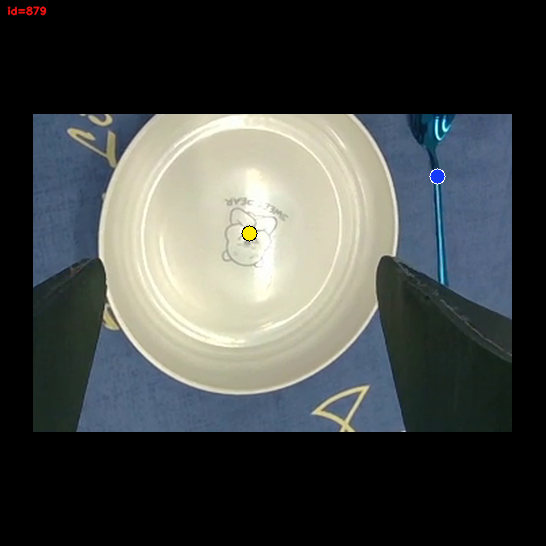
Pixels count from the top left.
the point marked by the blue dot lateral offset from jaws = Right by 14.9 cm
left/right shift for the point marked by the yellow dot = Right by 0.7 cm
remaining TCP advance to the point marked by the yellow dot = 12.7 cm
